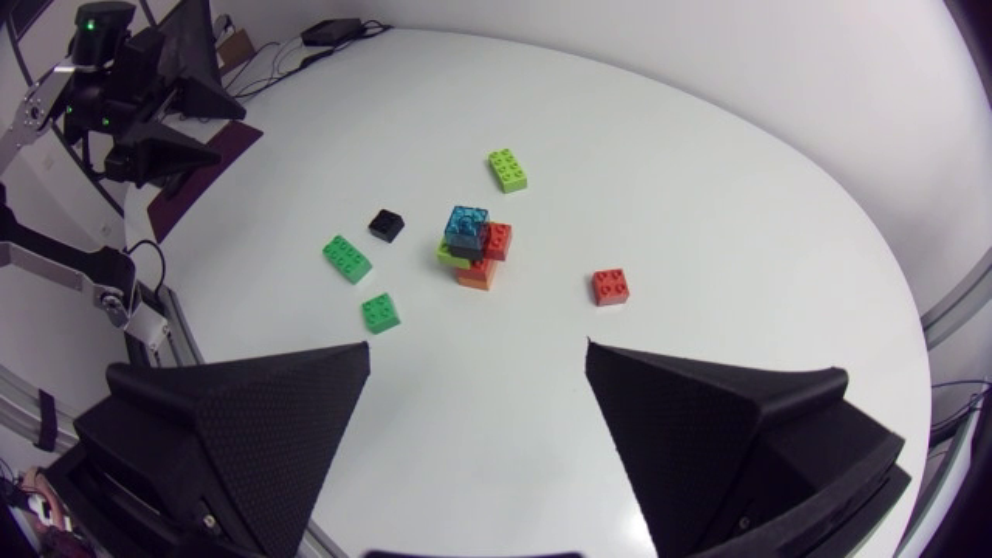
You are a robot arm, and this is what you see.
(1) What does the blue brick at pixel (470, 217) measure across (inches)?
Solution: 1.3 inches.
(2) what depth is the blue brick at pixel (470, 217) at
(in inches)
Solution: 12.0 inches.
